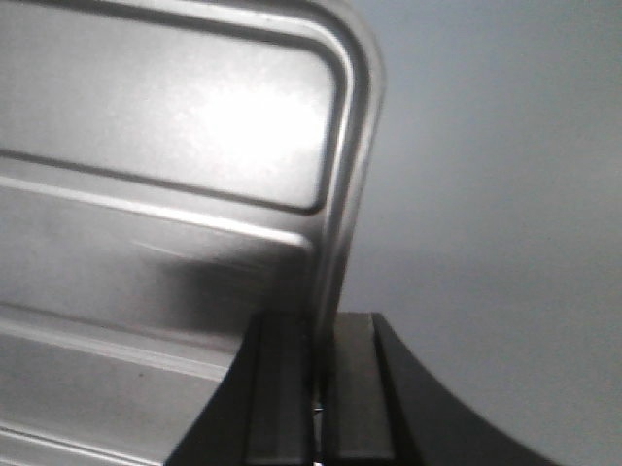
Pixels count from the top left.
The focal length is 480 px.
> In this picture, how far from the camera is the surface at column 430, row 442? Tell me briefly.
Somewhere near 6.6 centimetres.
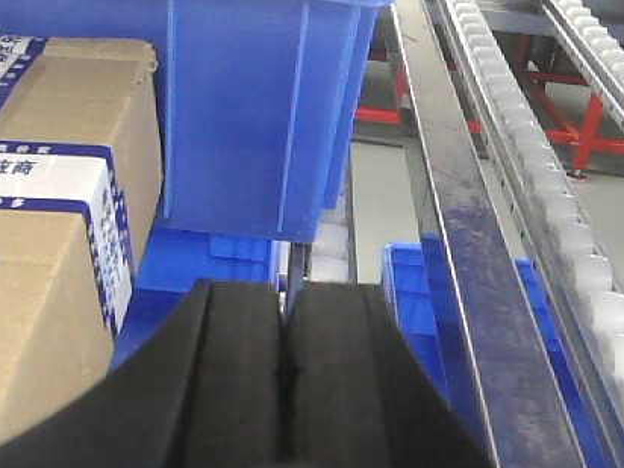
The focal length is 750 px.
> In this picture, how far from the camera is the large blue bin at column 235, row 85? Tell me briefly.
Somewhere near 37.0 centimetres.
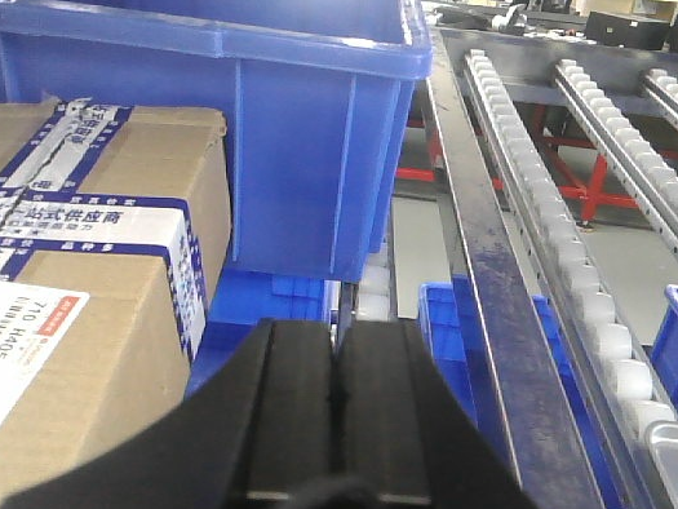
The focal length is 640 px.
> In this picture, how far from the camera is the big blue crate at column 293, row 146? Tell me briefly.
Somewhere near 37.4 centimetres.
